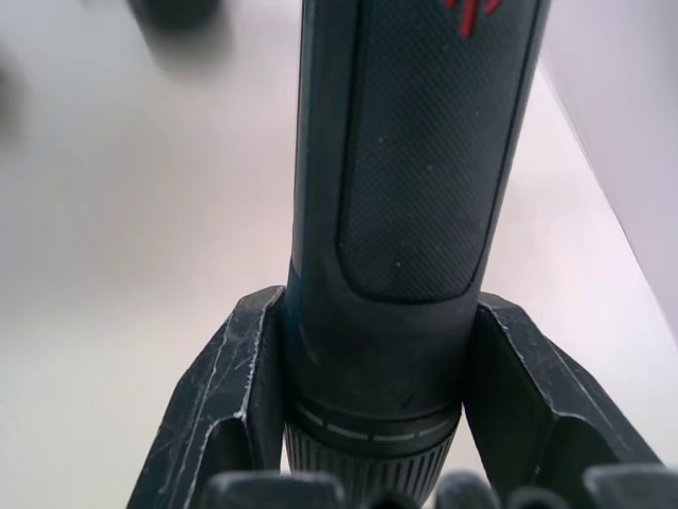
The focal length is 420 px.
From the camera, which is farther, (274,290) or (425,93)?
(274,290)

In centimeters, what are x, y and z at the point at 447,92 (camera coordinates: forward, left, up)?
(5.4, -1.4, 2.1)

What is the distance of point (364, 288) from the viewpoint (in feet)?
0.21

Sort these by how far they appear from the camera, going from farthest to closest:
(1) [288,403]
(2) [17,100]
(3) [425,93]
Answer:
(2) [17,100] → (1) [288,403] → (3) [425,93]

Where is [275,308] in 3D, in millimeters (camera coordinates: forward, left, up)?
(78, 12, -10)

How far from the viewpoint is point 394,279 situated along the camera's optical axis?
0.204 feet

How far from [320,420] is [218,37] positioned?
0.20 metres

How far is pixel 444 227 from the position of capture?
6.1 cm

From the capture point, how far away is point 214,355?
0.214 feet

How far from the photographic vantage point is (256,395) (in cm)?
6.1

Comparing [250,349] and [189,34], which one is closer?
[250,349]

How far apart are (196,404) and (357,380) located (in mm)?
25

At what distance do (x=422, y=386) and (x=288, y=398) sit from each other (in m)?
0.03

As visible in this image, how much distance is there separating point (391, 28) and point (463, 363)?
0.06 m

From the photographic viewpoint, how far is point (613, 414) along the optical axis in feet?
0.19

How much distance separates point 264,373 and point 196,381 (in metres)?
0.01

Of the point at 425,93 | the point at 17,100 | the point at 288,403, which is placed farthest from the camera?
the point at 17,100

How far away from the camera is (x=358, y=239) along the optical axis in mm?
61

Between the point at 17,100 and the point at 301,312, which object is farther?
the point at 17,100

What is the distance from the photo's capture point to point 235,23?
0.700 feet

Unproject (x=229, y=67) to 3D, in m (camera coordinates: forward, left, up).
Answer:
(0.208, 0.055, 0.093)

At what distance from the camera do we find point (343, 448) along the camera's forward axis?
74 millimetres
